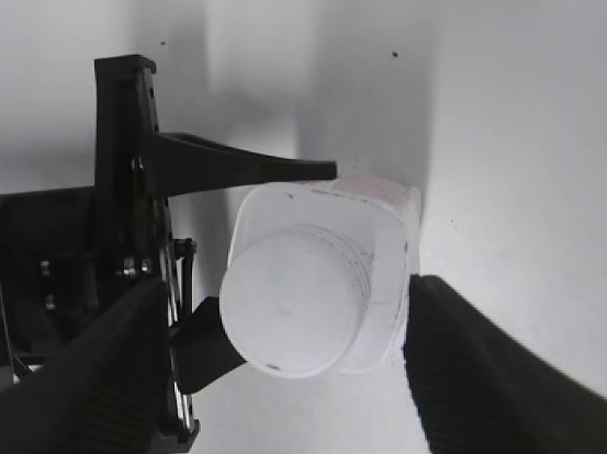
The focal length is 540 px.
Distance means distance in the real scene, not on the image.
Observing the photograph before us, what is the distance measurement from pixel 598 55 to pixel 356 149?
108 mm

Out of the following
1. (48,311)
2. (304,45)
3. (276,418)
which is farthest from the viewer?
(276,418)

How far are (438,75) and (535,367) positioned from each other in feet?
0.598

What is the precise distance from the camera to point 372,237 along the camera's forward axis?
162 mm

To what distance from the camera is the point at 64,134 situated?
0.300 m

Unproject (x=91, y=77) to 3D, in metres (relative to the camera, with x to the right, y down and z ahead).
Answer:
(-0.114, -0.081, 0.288)

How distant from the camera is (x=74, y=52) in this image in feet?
0.941

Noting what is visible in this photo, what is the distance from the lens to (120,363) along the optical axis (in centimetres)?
8.9

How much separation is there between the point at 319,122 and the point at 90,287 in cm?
13.2

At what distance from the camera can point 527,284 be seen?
0.252m

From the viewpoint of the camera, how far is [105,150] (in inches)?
7.93

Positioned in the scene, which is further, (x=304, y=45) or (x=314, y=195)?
(x=304, y=45)

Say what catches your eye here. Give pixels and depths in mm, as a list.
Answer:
- cap (293,306): 143 mm

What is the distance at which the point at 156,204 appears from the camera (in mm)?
208

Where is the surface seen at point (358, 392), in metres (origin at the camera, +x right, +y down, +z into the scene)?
(0.029, 0.086, 0.287)

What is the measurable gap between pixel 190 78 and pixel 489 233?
165 mm

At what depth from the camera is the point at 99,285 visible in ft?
0.605

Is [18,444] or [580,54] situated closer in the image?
[18,444]
